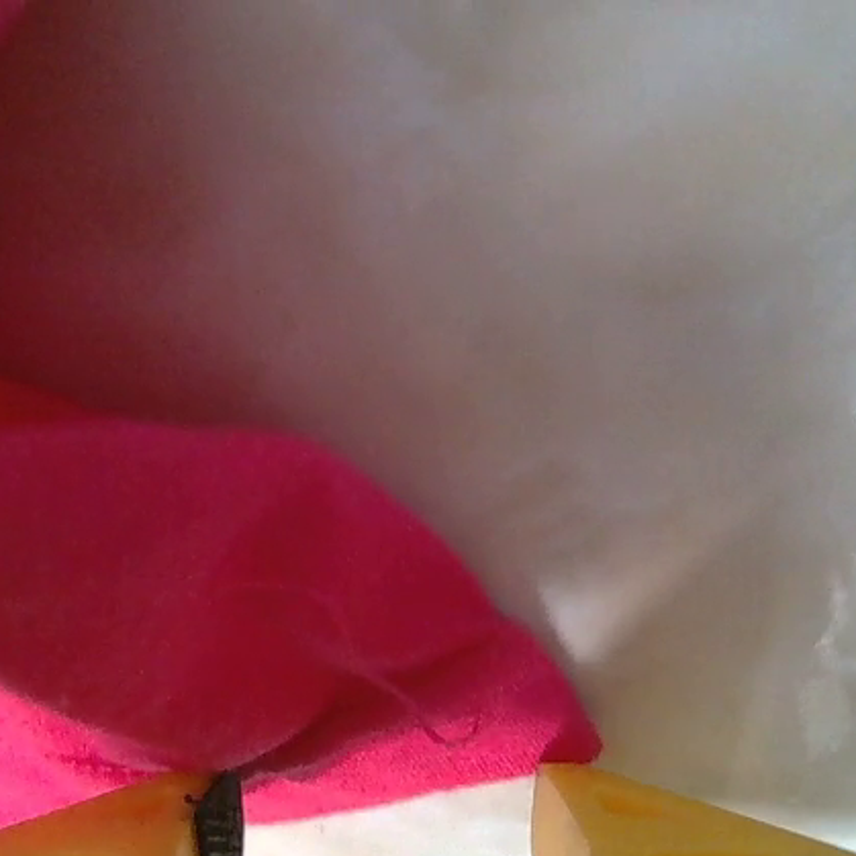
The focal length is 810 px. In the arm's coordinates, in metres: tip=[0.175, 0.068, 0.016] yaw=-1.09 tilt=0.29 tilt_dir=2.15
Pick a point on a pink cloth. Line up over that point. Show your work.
Pink cloth: pixel (9, 603)
Where the gripper would land: (395, 775)
Error right in the picture: about -0.036 m
Error up in the picture: about 0.028 m
Picture right, in the arm's axes = (cos(yaw), sin(yaw)) = (cos(-1.09), sin(-1.09)) = (0.462, -0.887)
Picture up, in the arm's axes = (-sin(yaw), cos(yaw)) = (0.887, 0.462)
Move = error right * picture right + error up * picture up = -0.036 * (0.462, -0.887) + 0.028 * (0.887, 0.462) = (0.008, 0.045) m
New position = tip + move = (0.175, 0.068) + (0.008, 0.045) = (0.183, 0.113) m
Length of the move = sqrt(0.008^2 + 0.045^2) = 0.046 m
Lined up already (within 0.02 m)? 0.046 >= 0.02, so no
